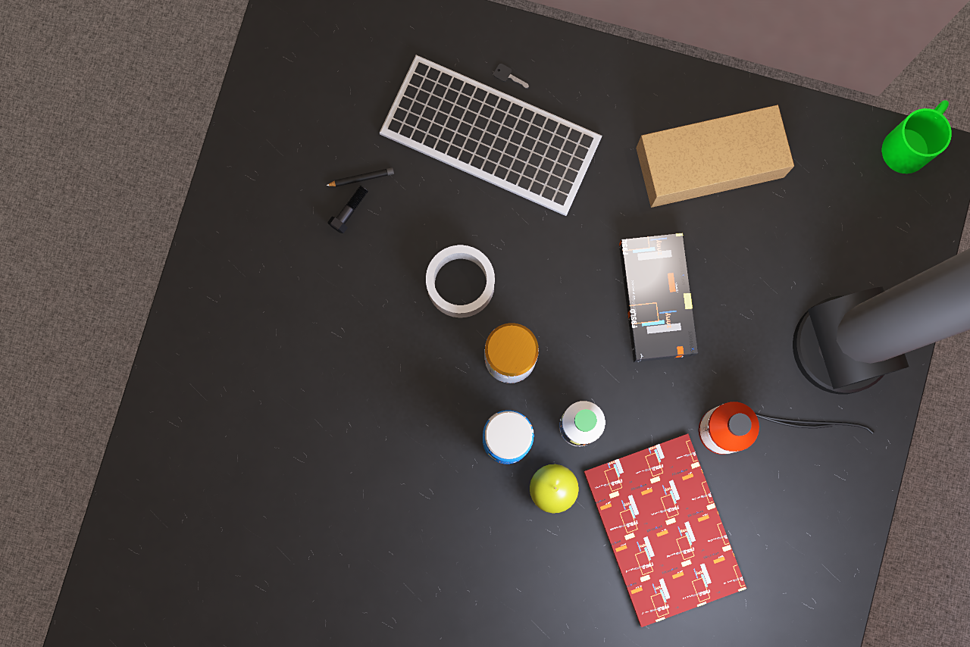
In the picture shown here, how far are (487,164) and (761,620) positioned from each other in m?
0.763

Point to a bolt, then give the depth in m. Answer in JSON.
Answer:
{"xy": [347, 210], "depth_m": 2.055}

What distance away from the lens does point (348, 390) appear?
204.1 centimetres

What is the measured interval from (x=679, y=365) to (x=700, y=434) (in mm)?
105

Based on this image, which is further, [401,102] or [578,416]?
[401,102]

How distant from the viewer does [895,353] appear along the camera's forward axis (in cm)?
179.5

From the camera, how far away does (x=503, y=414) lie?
6.222 feet

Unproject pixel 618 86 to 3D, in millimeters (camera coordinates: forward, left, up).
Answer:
(2102, -199, 352)

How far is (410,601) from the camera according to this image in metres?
2.001

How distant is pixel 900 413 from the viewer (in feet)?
6.689

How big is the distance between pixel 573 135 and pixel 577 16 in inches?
41.90

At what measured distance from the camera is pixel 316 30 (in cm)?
211.2

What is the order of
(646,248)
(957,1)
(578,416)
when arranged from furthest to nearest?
(957,1) > (646,248) > (578,416)

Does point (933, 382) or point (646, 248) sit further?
point (933, 382)

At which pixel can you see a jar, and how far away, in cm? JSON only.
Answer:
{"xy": [508, 436], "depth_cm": 189.3}

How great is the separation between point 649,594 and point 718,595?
9.7 cm

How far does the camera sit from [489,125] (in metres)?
2.076

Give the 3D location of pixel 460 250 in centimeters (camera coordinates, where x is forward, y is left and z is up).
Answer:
(202.0, 3.5, 10.5)

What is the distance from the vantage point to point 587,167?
2.073m
